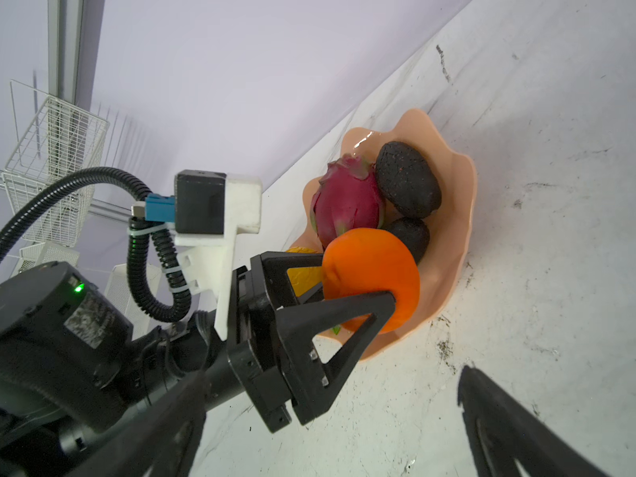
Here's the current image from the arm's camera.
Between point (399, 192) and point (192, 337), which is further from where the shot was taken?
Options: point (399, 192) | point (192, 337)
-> point (399, 192)
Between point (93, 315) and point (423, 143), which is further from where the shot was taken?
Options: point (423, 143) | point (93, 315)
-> point (423, 143)
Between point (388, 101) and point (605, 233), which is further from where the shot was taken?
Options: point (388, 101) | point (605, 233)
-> point (388, 101)
